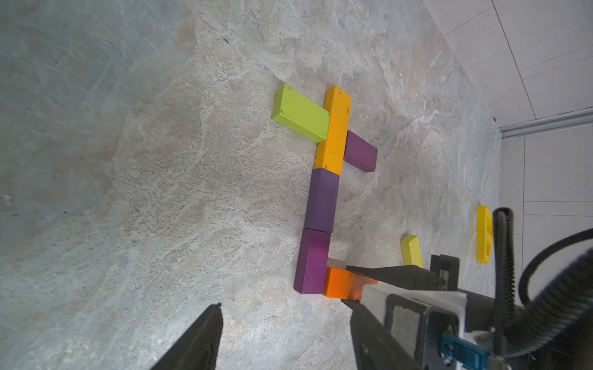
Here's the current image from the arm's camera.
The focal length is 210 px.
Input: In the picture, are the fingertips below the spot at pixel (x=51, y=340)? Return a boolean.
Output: False.
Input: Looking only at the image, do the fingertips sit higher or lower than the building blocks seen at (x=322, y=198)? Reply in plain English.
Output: In the image, the fingertips appear lower than the building blocks seen at (x=322, y=198).
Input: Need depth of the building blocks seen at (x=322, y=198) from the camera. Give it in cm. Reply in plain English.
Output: The z-distance from the camera to the building blocks seen at (x=322, y=198) is 21.4 cm.
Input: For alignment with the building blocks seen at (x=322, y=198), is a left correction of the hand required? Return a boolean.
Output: false
